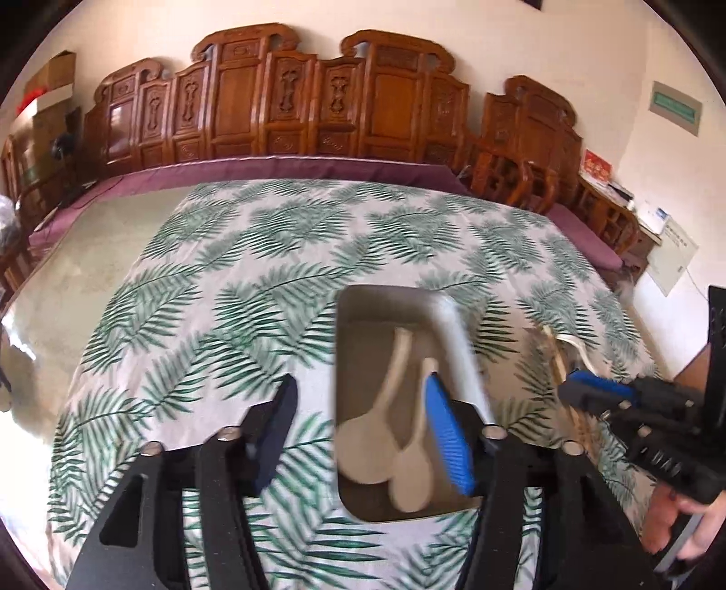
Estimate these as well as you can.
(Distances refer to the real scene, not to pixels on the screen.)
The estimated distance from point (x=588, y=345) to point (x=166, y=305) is 24.0 inches.
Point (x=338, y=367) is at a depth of 10.4 inches.
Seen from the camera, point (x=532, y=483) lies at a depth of 2.4 inches.
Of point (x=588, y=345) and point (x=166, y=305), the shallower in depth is point (x=166, y=305).
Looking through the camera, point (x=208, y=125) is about 36.5 inches away.
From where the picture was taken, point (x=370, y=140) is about 42.1 inches away.
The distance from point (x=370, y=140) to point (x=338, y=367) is 44.6 inches.
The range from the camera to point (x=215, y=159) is 40.3 inches.
